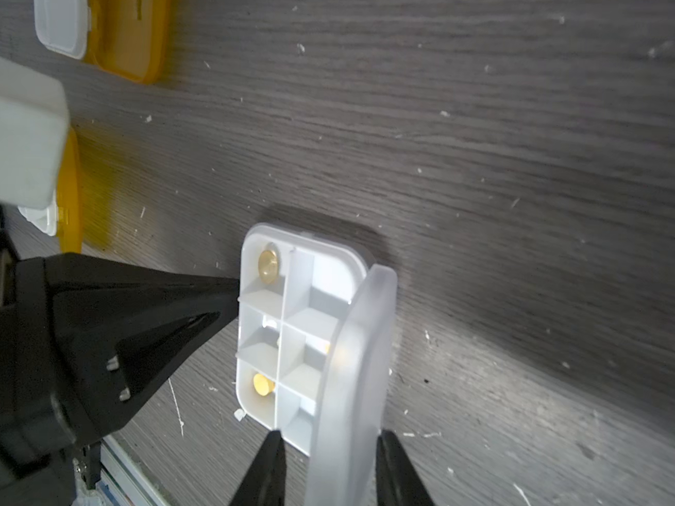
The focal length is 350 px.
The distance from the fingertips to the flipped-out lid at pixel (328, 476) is 0.3 in.
